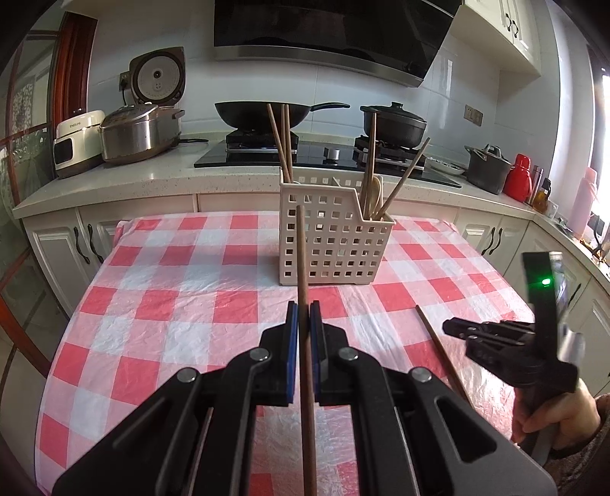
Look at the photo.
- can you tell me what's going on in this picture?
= a black gripper is holding a long brown stick over a red and white checkered tablecloth in a kitchen, with a hand holding another black gripper device off to the right.
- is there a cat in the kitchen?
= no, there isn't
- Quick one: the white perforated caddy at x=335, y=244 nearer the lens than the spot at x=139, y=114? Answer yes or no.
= Yes
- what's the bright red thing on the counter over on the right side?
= a red kettle or jug
